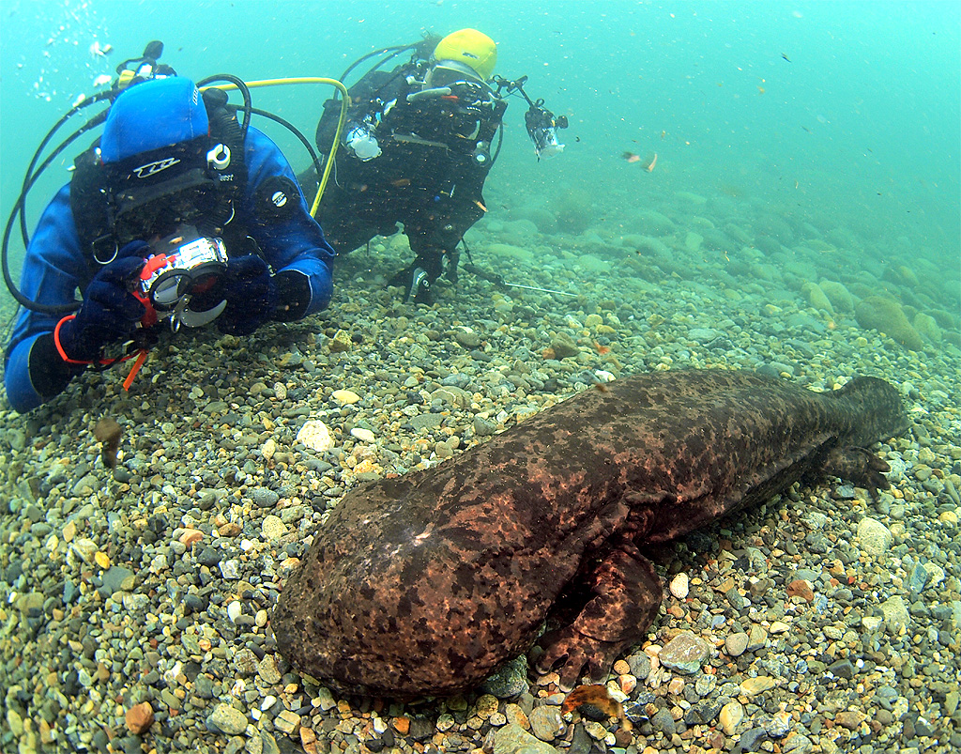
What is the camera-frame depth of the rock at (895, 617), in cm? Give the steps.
Opposite edges: (891, 596), (903, 634)
Actual size parallel to the image plane ≈ 22.1 cm
Apparent size = √((903 − 891)² + (634 − 596)²) = 40 px
Focal length ≈ 510 px
Distance = focal length × actual size ÷ apparent size = 510 × 22.1 ÷ 40 = 281.8 cm
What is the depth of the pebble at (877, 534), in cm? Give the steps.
Opposite edges: (874, 519), (874, 556)
Actual size parallel to the image plane ≈ 23.9 cm
Apparent size = 556 − 519 = 37 px
Distance = focal length × actual size ÷ apparent size = 510 × 23.9 ÷ 37 = 329.4 cm
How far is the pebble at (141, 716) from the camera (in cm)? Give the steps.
Opposite edges: (139, 703), (139, 734)
Actual size parallel to the image plane ≈ 13.2 cm
Apparent size = 734 − 703 = 31 px
Distance = focal length × actual size ÷ apparent size = 510 × 13.2 ÷ 31 = 217.2 cm
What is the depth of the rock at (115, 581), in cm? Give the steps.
Opposite edges: (101, 578), (134, 578)
Actual size parallel to the image plane ≈ 17.0 cm
Apparent size = 134 − 101 = 33 px
Distance = focal length × actual size ÷ apparent size = 510 × 17.0 ÷ 33 = 262.7 cm
